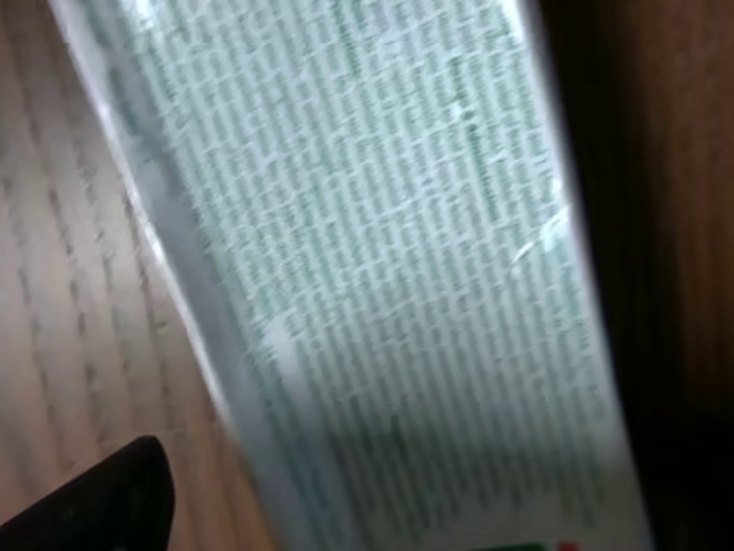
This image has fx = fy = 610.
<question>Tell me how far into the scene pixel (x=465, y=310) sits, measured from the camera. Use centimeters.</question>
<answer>7.2</answer>
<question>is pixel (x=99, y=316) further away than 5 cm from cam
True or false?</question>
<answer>True</answer>
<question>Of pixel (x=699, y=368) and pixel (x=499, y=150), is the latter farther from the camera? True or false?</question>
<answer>False</answer>
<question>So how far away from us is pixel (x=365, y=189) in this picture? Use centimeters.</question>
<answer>7.0</answer>
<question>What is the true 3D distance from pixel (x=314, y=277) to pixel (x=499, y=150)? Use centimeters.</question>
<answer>2.7</answer>
